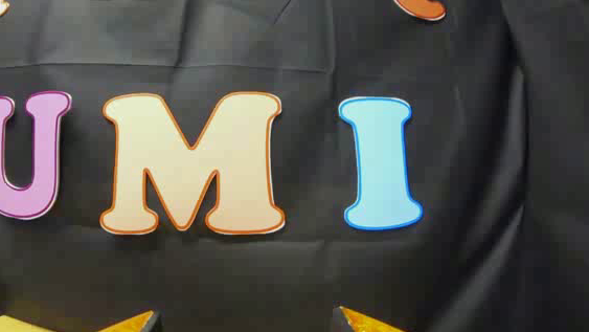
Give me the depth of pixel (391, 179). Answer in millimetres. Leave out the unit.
660
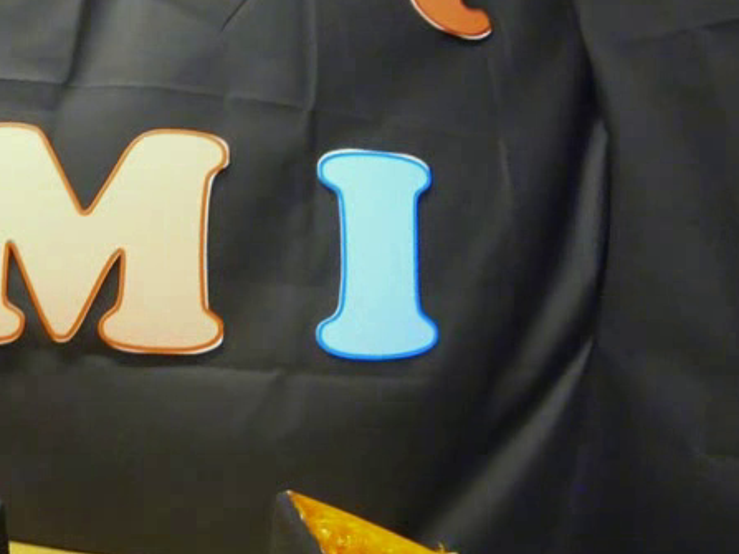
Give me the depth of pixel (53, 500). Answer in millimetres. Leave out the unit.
521
